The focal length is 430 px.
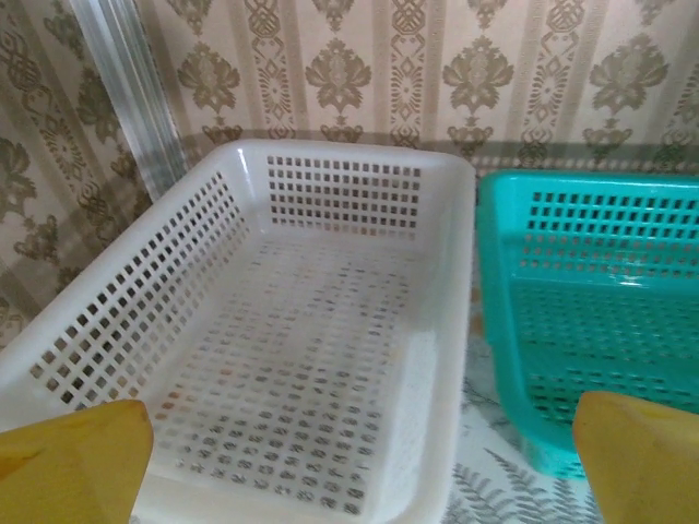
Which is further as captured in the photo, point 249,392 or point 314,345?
point 314,345

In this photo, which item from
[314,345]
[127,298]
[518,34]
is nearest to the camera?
[127,298]

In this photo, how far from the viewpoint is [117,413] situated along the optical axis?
8.5 centimetres

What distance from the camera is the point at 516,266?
1.372 ft

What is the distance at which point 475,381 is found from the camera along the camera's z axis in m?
0.341

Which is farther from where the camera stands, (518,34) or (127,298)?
(518,34)

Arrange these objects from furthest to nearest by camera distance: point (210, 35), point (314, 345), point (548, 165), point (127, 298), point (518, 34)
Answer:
point (548, 165) → point (210, 35) → point (518, 34) → point (314, 345) → point (127, 298)

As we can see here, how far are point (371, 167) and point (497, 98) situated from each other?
14.9 cm

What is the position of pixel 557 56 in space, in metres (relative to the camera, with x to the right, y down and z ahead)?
(0.195, -0.198, 0.403)

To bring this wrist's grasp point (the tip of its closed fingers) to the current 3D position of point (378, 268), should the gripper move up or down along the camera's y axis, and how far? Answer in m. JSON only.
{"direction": "up", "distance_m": 0.029}

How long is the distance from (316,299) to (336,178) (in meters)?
0.129

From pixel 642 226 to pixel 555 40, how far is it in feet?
0.624

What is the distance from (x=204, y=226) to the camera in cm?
41.3

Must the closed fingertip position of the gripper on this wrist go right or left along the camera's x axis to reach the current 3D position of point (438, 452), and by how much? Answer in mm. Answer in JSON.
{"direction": "right", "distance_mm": 38}

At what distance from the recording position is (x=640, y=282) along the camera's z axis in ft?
1.320

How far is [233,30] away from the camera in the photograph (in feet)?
1.386

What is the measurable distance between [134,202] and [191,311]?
18.3 cm

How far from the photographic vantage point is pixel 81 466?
0.241 feet

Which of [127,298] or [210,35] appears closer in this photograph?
[127,298]

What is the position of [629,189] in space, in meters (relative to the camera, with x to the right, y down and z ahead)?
(0.240, -0.064, 0.366)

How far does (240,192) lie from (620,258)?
0.386 m

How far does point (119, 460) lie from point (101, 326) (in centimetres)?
25.9

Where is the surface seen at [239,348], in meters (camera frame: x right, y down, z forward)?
(-0.099, 0.075, 0.371)

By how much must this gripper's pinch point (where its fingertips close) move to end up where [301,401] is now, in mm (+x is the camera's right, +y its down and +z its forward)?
(-42, 73, 237)

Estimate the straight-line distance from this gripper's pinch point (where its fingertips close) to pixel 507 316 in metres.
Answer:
0.186

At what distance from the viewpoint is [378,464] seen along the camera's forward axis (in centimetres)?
29.2

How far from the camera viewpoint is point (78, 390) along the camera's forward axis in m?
0.285
